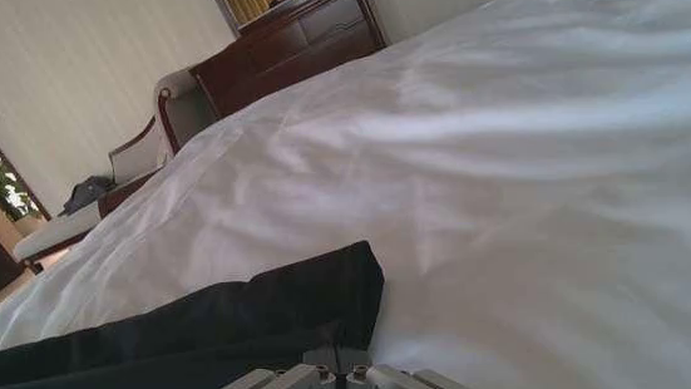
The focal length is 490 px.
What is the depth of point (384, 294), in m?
0.317
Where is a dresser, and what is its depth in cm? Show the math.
Position in the image: (329, 31)
Edge pixels: (200, 85), (372, 11)
Size in pixels = √((372 − 200)² + (85 − 11)²) = 187 px
Physical size ≈ 115.0 cm
Distance = focal length × physical size ÷ size in pixels = 490 × 115.0 ÷ 187 = 301.3 cm
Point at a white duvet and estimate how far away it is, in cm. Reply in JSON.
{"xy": [521, 154], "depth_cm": 39.2}
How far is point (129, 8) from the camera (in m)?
3.410
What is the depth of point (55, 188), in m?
4.229
